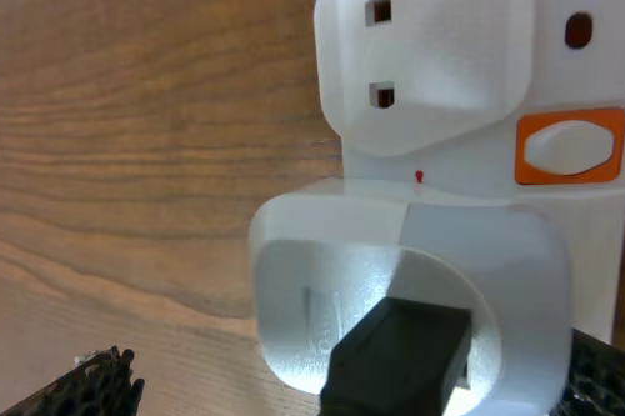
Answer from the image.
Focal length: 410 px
Query: What is the depth value of the white adapter @ (483, 89) (cm)? A rough figure will do. Answer in a sentence.
Result: The depth of the white adapter @ (483, 89) is 9 centimeters.
Query: Is the white adapter @ (483, 89) left or right of the robot hand? Answer in a sentence.
Result: From the hand's current position, the white adapter @ (483, 89) is to the right.
